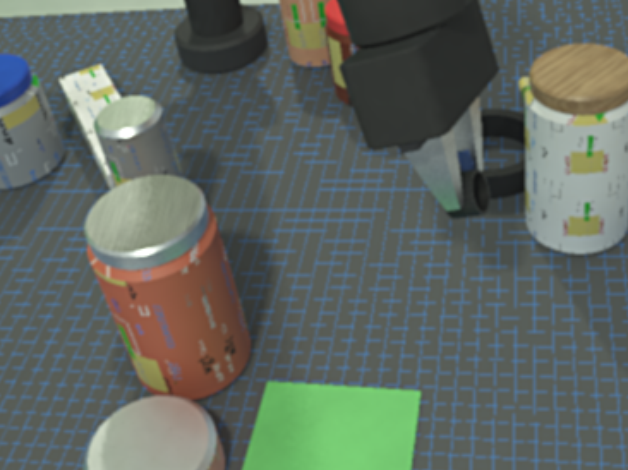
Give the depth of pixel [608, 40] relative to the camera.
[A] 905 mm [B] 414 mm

A

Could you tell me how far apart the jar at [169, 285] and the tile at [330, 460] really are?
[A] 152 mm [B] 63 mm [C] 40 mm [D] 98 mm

A

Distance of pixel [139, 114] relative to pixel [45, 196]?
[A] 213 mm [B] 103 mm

A

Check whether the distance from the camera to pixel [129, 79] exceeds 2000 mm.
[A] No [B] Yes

A

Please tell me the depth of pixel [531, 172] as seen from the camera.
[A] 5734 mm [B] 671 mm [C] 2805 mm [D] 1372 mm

B

